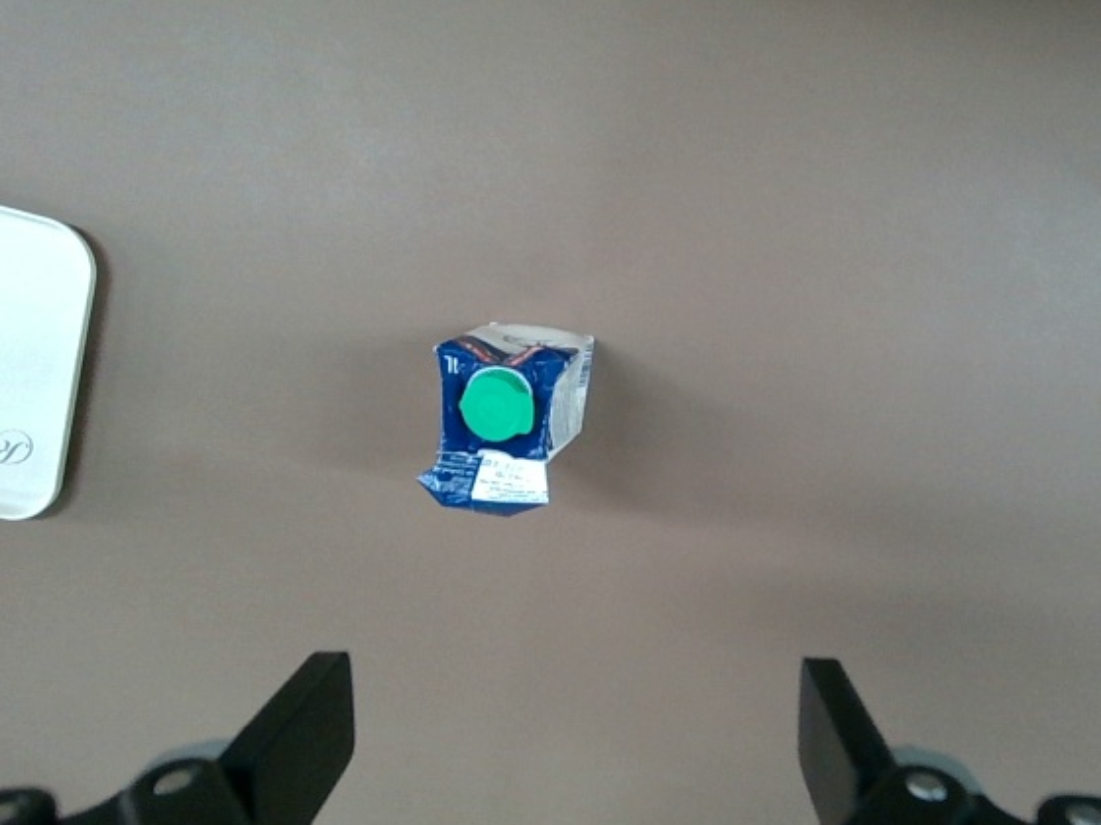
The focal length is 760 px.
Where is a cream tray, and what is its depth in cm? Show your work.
Position in the image: (30, 370)
Opposite edges: (49, 219), (49, 507)
Span in pixels = 507 - 219 = 288 px
True span ~ 20.6 cm
Depth = focal length * true span / span in pixels = 760 * 20.6 / 288 = 54.4 cm
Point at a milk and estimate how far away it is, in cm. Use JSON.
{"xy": [504, 415], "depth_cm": 35.2}
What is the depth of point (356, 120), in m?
0.519
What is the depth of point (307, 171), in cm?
52.4
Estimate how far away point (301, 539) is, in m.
0.562
